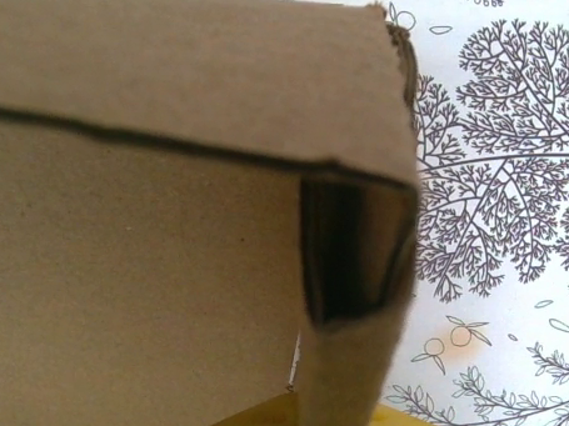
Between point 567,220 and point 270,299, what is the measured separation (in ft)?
0.32

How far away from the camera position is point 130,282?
0.392 ft

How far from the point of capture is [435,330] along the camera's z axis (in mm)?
149

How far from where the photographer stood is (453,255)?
0.15 meters

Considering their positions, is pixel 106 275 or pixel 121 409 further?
pixel 121 409

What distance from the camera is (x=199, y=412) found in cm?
13.9

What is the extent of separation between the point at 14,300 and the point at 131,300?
0.03 m

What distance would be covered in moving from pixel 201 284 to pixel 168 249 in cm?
1.2

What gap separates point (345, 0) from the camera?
0.14 m

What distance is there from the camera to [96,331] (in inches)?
4.96

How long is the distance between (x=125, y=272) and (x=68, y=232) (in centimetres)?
1.6

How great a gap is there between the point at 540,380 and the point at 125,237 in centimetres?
13.4

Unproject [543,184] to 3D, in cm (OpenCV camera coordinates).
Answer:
(8.0, -0.9, 14.7)

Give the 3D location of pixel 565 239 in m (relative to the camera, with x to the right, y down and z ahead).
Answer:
(0.089, 0.008, 0.148)

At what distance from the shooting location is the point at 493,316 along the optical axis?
0.490 feet

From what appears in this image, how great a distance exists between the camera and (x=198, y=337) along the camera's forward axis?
12.6 centimetres

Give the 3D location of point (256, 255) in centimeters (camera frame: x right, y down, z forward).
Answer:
(-0.6, 1.0, 11.6)

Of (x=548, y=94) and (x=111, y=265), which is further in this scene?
(x=548, y=94)

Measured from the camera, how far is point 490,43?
0.14 metres

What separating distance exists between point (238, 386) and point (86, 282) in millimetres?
49
